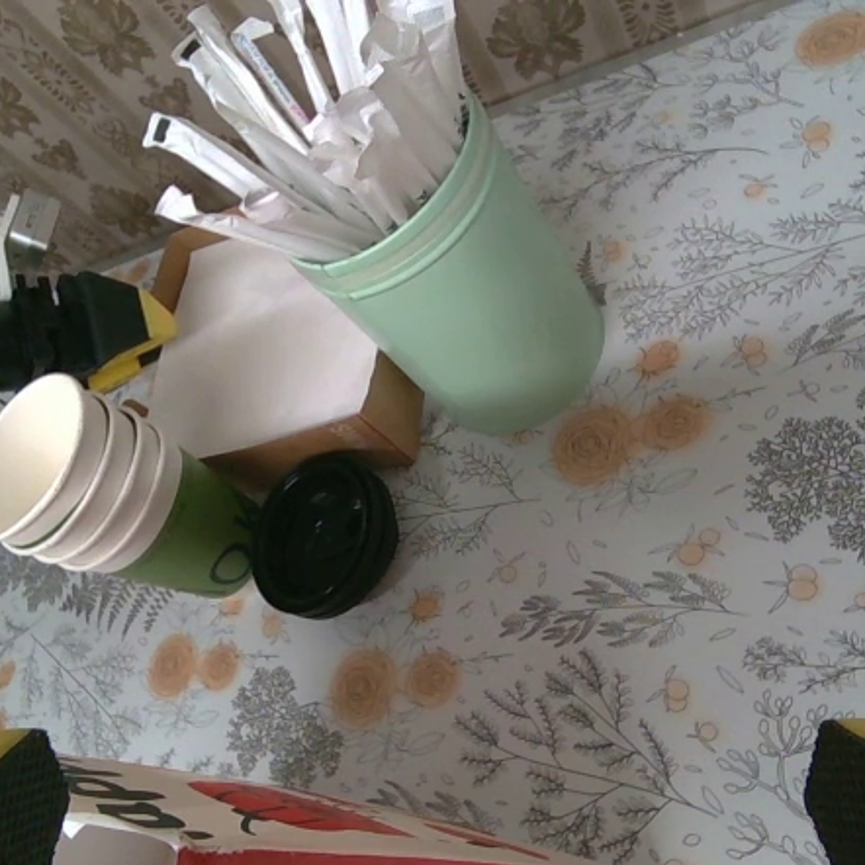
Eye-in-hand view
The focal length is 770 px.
side offset from the gripper to the round black lid at (321,535) = left: 2 inches
fingers to the round black lid at (321,535) forward along the gripper's pointing direction = 12 inches
